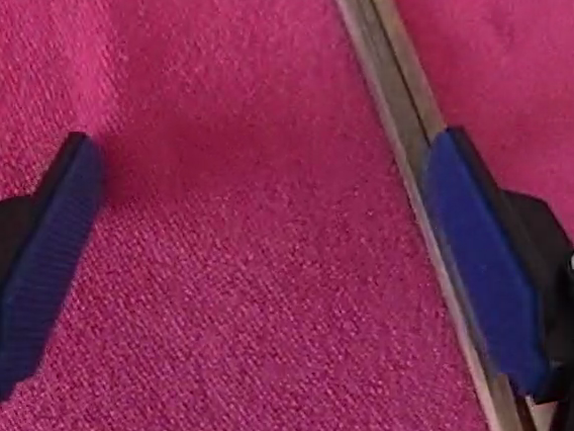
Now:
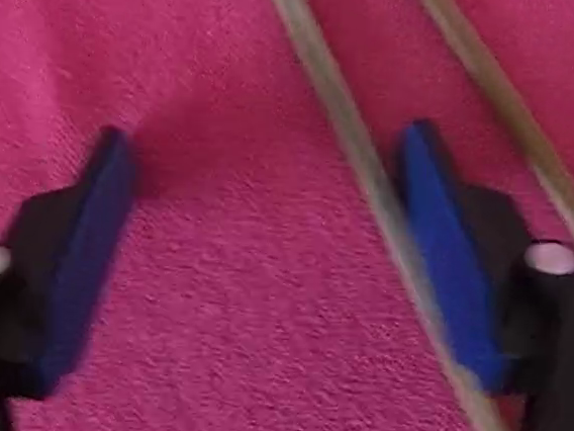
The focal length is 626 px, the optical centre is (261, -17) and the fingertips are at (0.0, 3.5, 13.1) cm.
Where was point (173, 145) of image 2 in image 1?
[226, 143]
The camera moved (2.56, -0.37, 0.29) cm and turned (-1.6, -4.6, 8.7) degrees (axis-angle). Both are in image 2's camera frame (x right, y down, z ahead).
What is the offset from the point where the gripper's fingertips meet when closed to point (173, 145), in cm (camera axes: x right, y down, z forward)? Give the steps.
Match in image 1: (226, 143)
Lens distortion: small
With the camera's turn undone = (226, 143) rotated by (1.6, 4.6, -8.7) degrees = (299, 124)
Shift in x = 299 − 173 = 126 px
Pixels from centre = 299 − 261 = 38 px
Depth = (focal length × move right − pixels from centre × move ahead) ÷ shift = (626 × 2.56 − 38 × 0.29) ÷ 126 = (1602.56 − 11.02) ÷ 126 = 1591.54 ÷ 126 = 12.6 cm
Right of the camera = (x − centre x) × depth ÷ focal length = (173 − 261) × 12.6 ÷ 626 = -1.8 cm
Down from the camera = (y − centre y) × depth ÷ focal length = (145 − (-17)) × 12.6 ÷ 626 = 3.3 cm
Offset = (right, down, depth) − fingertips = (-1.8, 3.3, 12.6) − (0.0, 3.5, 13.1) = (-1.8, -0.2, -0.5) cm
Is that point where the fingertips would close? yes
